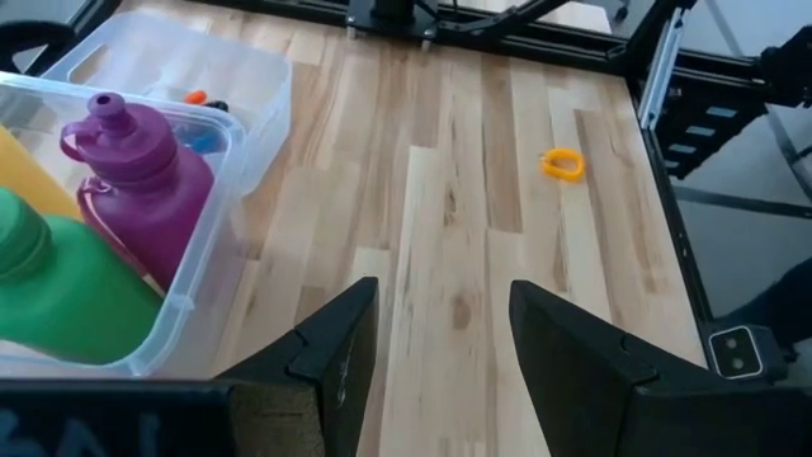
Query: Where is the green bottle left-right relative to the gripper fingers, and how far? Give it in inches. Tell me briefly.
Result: Estimate: 7.7 inches left.
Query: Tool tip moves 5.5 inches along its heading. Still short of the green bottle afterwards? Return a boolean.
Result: False
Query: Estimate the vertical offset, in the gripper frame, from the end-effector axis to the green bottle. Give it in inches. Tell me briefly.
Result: About 2.5 inches down.
